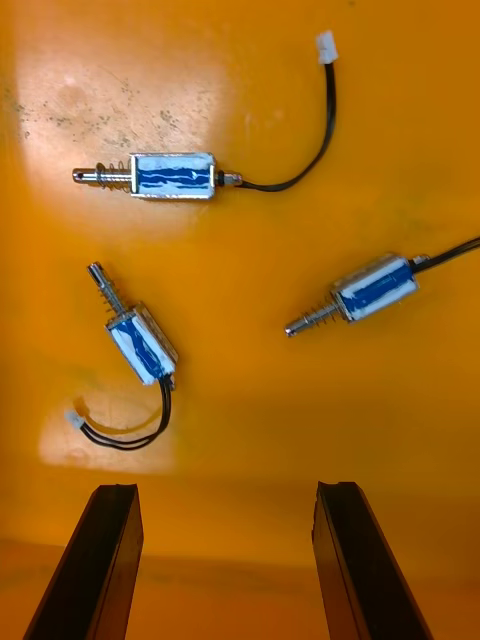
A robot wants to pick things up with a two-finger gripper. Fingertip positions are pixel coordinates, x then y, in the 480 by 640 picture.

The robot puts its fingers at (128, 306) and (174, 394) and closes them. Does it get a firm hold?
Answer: No

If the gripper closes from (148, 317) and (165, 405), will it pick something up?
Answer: No

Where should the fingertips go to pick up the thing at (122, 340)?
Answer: [[104, 362], [201, 341]]

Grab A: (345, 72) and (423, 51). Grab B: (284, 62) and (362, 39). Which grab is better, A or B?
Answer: B

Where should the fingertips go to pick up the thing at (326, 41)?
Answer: [[286, 70], [364, 57]]

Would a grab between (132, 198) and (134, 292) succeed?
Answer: No

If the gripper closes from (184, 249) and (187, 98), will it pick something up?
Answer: Yes

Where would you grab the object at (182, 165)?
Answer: [[157, 124], [160, 227]]

